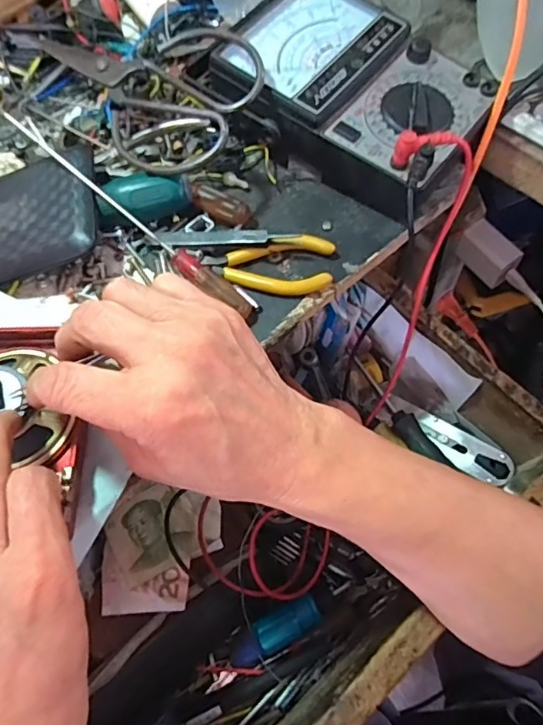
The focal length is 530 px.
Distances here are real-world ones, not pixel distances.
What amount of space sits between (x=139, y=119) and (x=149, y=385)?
259mm

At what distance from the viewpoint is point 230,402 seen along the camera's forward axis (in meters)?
0.24

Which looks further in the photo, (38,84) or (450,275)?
(450,275)

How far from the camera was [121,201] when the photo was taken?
0.33m

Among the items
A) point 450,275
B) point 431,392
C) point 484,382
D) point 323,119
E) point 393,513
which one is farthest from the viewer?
point 450,275

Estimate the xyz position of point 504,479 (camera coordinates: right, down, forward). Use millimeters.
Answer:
(188, 95, 432)

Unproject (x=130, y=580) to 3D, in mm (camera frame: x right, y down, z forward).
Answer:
(-102, 157, 385)

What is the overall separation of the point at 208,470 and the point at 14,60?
36.0 centimetres

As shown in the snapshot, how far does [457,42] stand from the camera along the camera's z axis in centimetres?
41.2

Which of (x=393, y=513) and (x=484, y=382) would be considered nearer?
(x=393, y=513)

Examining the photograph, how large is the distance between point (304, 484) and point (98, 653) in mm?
239

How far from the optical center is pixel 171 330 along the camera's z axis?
238mm

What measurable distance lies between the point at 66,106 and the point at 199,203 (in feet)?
0.49

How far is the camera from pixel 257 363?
10.64 inches

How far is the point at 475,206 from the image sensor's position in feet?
1.55

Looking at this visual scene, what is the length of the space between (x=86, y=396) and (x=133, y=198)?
0.16 metres

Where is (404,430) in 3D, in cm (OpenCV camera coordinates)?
(11.2, 5.7, 44.9)

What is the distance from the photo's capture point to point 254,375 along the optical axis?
0.26 m

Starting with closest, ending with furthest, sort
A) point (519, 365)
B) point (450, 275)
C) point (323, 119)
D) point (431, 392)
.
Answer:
point (323, 119) < point (431, 392) < point (450, 275) < point (519, 365)

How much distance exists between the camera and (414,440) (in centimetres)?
44.0

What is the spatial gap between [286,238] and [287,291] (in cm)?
3.4

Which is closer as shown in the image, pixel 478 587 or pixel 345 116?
pixel 478 587

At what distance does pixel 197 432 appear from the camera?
0.23m
